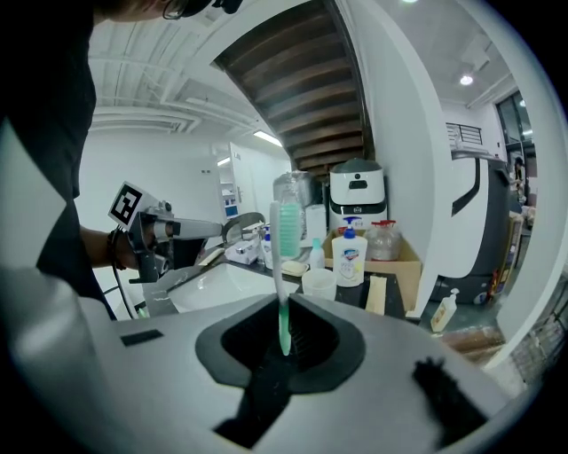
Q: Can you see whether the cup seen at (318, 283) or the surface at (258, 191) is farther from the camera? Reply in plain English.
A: The surface at (258, 191), I'd say.
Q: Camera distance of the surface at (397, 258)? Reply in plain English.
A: I'd say 0.77 metres.
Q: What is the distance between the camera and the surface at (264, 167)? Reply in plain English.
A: Depth: 3.51 metres.
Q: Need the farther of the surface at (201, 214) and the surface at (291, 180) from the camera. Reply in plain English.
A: The surface at (201, 214), I'd say.
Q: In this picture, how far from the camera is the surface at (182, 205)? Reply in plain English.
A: About 1.83 metres.
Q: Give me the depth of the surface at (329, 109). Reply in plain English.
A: Around 1.35 metres.
